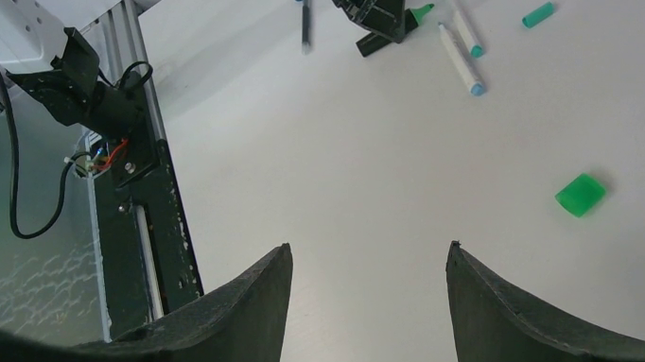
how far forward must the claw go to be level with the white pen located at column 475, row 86 27.0 cm
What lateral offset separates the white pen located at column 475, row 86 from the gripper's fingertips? 10.3 cm to the right
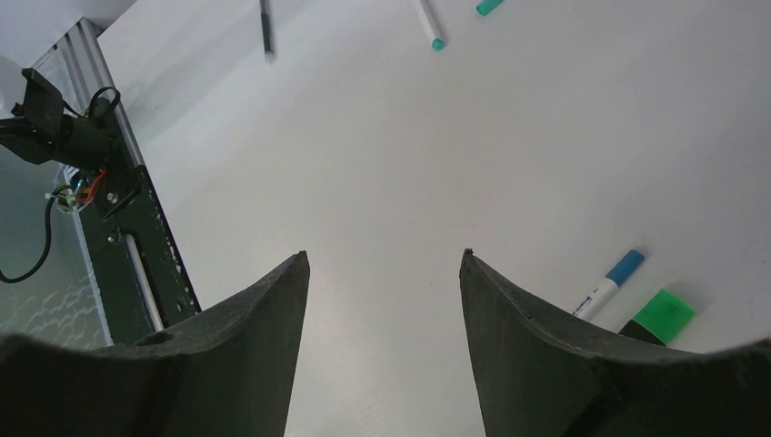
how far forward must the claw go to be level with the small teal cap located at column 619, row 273 7.6 cm
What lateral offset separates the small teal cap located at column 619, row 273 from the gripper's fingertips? 18.1 cm to the right
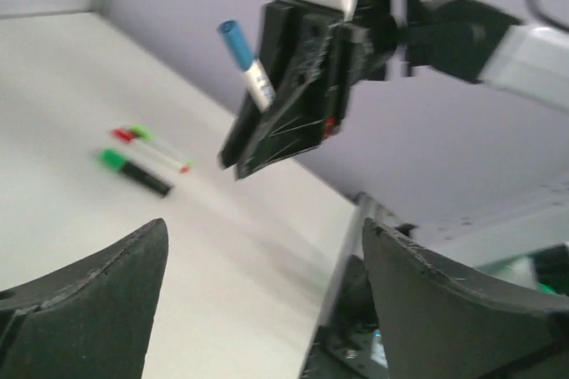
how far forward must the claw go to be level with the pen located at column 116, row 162 25.6 cm
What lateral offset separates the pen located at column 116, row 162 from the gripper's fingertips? 20.8 cm to the left
